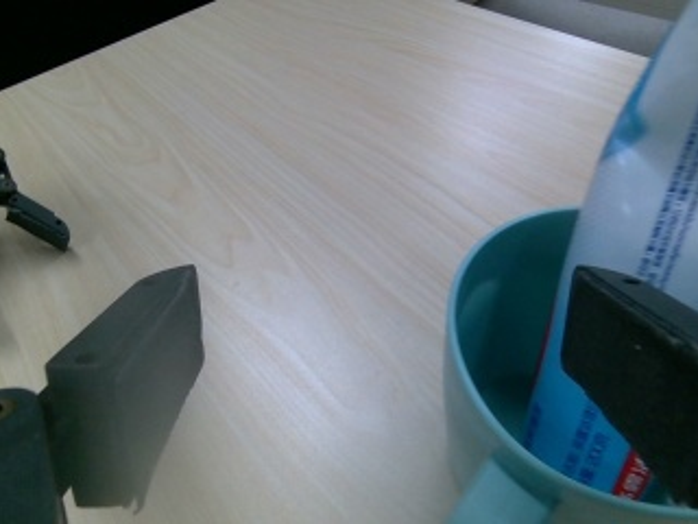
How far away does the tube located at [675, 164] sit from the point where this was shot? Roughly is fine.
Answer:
I'd say 5 inches.
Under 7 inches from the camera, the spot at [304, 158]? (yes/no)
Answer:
no
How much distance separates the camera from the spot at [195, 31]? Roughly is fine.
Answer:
20 inches from the camera.
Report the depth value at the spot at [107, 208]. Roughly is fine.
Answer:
13 inches from the camera.
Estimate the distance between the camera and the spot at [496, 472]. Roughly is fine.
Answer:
5 inches.
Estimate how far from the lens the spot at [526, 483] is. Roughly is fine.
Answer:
I'd say 4 inches.
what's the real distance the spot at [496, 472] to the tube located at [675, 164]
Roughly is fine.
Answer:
Roughly 3 inches.
